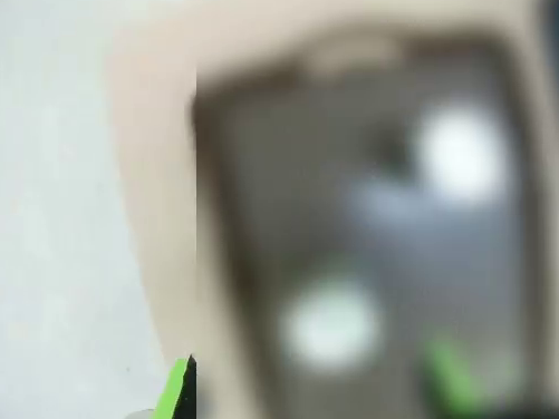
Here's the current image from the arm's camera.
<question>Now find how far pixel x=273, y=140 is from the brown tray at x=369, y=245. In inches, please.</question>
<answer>4.7</answer>
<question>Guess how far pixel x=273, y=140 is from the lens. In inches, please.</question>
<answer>13.2</answer>
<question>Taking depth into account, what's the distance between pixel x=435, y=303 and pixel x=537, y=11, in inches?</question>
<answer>11.7</answer>
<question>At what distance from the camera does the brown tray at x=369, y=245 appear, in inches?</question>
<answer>13.2</answer>
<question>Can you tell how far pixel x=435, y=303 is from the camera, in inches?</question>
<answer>13.1</answer>
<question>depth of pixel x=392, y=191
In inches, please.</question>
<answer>12.9</answer>
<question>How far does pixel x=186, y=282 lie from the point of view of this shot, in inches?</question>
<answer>14.2</answer>
